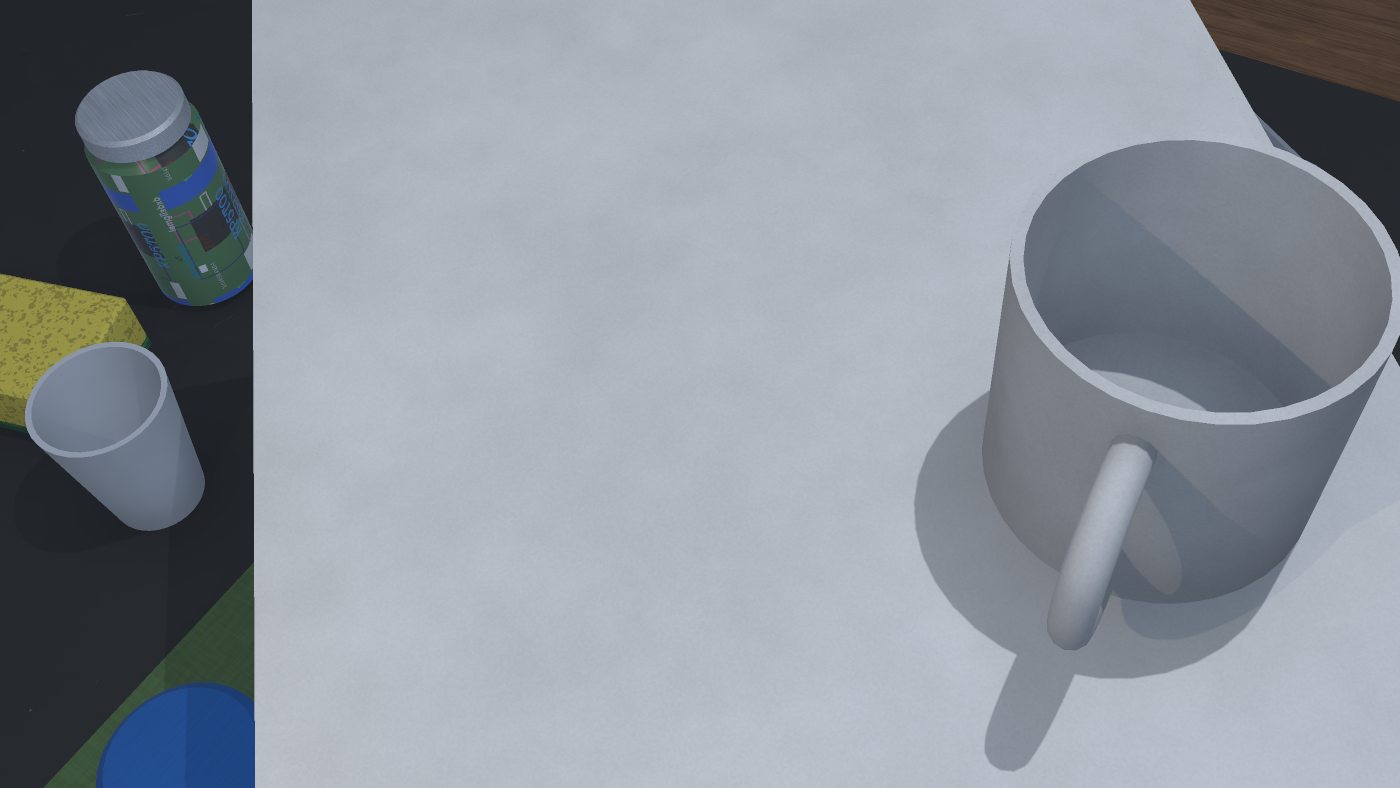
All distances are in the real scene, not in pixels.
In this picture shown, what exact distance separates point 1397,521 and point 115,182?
0.632 meters

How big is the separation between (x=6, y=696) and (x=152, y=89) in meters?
0.309

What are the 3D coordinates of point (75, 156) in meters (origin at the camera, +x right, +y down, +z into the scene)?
(-0.387, -0.147, 0.938)

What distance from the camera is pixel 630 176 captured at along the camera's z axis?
0.466 metres

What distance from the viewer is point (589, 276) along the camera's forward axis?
44.4 cm

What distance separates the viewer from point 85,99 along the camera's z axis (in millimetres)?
773

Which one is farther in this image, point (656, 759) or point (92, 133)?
point (92, 133)

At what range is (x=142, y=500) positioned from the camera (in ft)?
2.441

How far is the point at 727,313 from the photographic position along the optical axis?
17.00 inches

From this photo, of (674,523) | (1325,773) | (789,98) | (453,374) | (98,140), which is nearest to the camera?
(1325,773)

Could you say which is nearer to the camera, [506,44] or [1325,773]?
[1325,773]

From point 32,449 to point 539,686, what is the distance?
0.544m

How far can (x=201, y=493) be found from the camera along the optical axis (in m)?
0.781

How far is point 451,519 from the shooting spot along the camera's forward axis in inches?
15.66

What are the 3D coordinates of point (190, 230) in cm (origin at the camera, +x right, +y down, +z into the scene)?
(-27.1, -8.7, 80.5)

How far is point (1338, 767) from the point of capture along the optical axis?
34.2 cm

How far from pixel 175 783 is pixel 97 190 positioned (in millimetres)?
481
